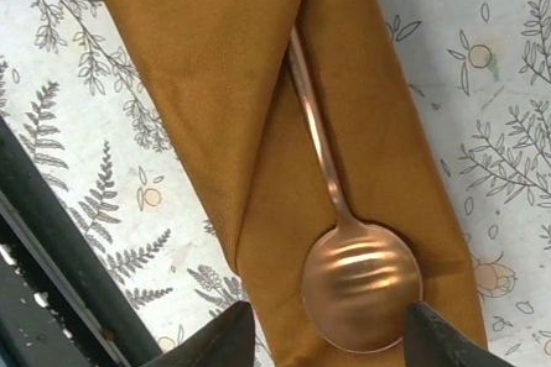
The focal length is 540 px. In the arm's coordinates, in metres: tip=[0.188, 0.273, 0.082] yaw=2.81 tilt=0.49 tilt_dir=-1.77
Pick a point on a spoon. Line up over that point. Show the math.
Spoon: at (359, 278)
Going straight down, the gripper lands at: (341, 231)
Error right in the picture: about 0.007 m
Error up in the picture: about -0.015 m
Picture right, in the arm's axes = (cos(yaw), sin(yaw)) = (cos(2.81), sin(2.81)) = (-0.946, 0.326)
Picture up, in the arm's axes = (-sin(yaw), cos(yaw)) = (-0.326, -0.946)
Move = error right * picture right + error up * picture up = 0.007 * (-0.946, 0.326) + (-0.015) * (-0.326, -0.946) = (-0.002, 0.016) m
Goal = tip + move = (0.188, 0.273) + (-0.002, 0.016) = (0.186, 0.289) m
Distance to move = sqrt((-0.002)^2 + 0.016^2) = 0.016 m
Already lined up (within 0.02 m)? 0.016 < 0.02, so yes
